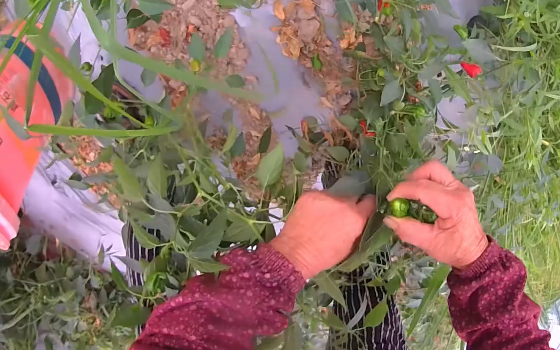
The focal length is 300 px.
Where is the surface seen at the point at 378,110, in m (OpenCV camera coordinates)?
(0.126, -0.083, 0.368)

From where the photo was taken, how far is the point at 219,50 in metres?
0.52

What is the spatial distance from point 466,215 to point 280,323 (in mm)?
212

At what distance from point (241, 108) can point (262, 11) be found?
0.696 feet

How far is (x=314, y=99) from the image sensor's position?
62.6cm

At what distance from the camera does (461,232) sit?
248 millimetres

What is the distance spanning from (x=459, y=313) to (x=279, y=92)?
51.1cm

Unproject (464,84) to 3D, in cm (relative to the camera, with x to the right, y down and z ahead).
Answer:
(29.9, -14.7, 41.1)

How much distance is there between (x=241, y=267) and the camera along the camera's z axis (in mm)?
290

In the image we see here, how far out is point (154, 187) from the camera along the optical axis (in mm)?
329

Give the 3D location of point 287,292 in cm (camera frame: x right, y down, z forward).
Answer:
(0.4, 11.3, 27.3)

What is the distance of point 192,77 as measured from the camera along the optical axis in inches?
21.56

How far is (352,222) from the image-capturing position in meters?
0.30

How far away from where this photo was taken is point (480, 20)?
415 millimetres

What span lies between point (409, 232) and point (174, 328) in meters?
0.24

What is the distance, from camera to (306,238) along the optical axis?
305 millimetres
